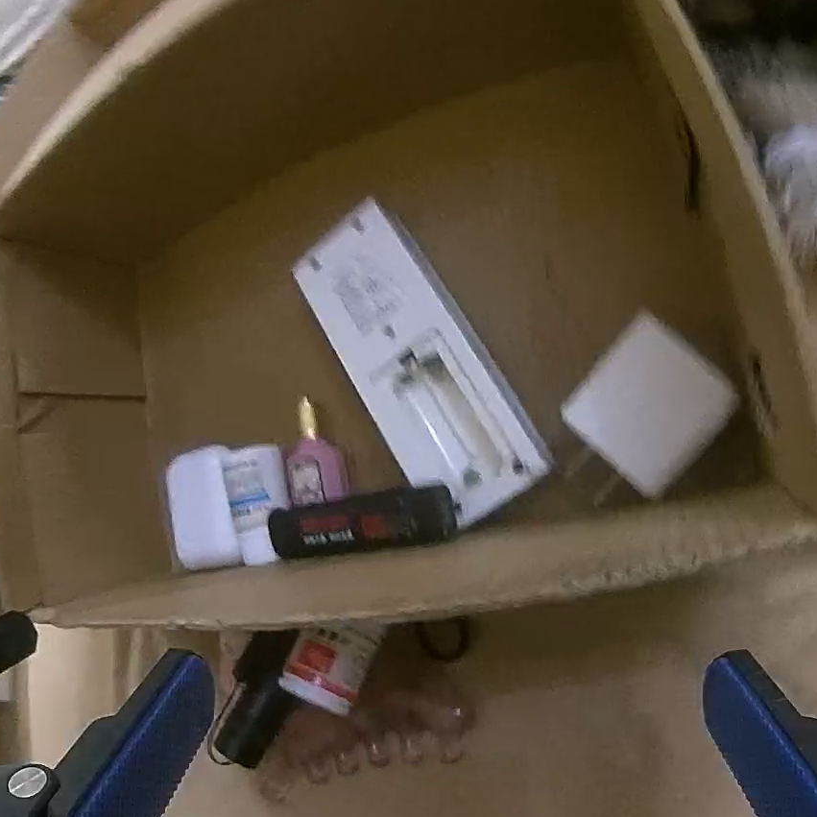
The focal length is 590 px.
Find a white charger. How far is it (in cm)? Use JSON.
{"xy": [651, 405], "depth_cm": 16.8}
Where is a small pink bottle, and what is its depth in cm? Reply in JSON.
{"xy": [315, 466], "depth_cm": 22.7}
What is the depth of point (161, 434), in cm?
27.8
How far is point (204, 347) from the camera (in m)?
0.263
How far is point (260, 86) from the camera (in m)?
0.171
